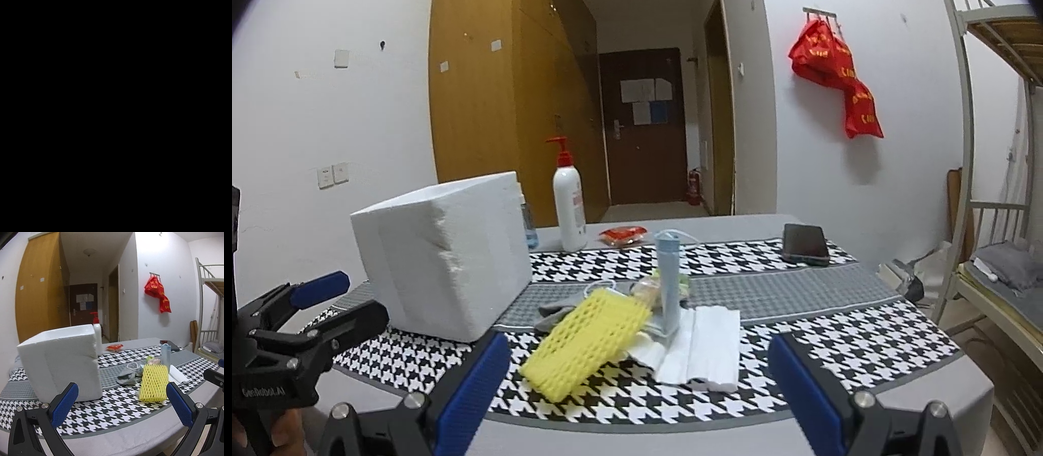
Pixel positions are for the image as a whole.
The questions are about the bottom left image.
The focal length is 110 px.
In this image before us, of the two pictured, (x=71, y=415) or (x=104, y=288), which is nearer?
(x=71, y=415)

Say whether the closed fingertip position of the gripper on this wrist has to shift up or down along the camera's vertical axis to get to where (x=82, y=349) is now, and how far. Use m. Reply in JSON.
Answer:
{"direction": "up", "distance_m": 0.035}

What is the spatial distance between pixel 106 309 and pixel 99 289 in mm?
1059

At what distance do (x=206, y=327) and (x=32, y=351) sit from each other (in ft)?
8.741

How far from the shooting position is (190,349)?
180.3 centimetres

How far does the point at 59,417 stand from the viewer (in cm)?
6.3

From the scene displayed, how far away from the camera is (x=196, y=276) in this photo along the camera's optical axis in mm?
1533

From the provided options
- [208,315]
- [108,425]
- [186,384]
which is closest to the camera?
[108,425]

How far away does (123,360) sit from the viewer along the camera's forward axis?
1.433 feet

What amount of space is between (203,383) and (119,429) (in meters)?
0.298

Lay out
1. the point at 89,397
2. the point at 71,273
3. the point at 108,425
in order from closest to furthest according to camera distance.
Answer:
the point at 108,425 < the point at 89,397 < the point at 71,273

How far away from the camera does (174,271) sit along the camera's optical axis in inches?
55.12

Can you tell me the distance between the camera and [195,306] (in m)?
1.769

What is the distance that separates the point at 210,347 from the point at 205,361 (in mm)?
1219

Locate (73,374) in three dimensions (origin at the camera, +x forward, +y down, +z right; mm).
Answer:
(202, 61, -80)

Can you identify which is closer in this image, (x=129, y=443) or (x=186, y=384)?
(x=129, y=443)

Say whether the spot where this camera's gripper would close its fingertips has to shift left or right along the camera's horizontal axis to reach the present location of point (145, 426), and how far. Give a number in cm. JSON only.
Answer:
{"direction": "right", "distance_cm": 4.9}

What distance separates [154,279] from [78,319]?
10.201 feet

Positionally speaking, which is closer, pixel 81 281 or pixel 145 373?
pixel 145 373

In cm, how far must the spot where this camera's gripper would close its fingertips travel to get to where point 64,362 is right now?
12.3

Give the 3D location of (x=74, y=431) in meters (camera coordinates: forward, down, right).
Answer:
(0.147, 0.169, -0.079)

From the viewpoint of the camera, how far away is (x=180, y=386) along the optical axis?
0.803 ft

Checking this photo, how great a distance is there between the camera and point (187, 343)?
1.975 m

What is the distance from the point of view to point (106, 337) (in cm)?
364.9

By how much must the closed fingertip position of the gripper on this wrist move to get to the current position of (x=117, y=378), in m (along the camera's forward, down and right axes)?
(0.180, 0.060, 0.004)

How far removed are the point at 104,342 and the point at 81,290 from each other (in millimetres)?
2173

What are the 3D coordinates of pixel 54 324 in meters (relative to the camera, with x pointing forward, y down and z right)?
(1.554, -0.341, -0.961)
